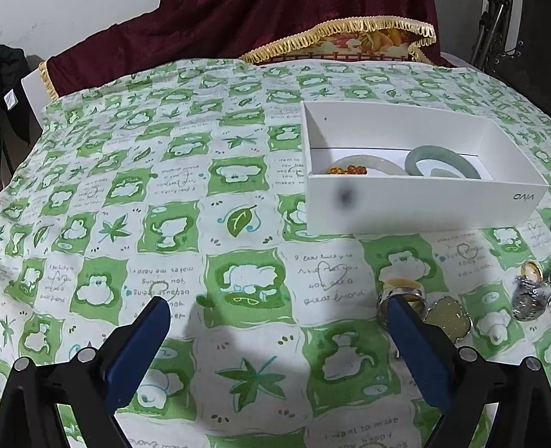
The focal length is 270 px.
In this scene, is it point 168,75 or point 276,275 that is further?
point 168,75

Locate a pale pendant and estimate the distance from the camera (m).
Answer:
(450, 316), 0.117 m

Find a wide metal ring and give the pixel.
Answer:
(403, 291)

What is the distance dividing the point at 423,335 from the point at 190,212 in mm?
153

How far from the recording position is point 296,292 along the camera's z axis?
5.32 inches

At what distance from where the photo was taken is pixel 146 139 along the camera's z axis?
25.1cm

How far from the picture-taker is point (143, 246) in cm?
15.9

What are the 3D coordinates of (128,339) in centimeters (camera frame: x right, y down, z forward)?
(-5.0, 3.9, 7.5)

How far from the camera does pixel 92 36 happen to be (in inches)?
11.00

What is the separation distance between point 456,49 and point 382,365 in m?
0.979

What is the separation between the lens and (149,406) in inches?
3.77

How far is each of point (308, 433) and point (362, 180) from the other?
122mm

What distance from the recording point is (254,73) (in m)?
0.358

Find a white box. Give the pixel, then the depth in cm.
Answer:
(426,205), 13.7 cm

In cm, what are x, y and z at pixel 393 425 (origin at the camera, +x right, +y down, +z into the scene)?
(5.2, 9.0, 8.6)

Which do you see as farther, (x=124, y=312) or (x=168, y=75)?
(x=168, y=75)

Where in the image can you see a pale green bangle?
(445, 158)

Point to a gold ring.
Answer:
(532,270)

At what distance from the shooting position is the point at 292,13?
33.4cm

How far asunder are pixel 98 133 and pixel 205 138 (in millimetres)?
182

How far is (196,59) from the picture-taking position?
0.353m

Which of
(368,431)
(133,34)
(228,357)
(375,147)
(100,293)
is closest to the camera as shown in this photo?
(368,431)
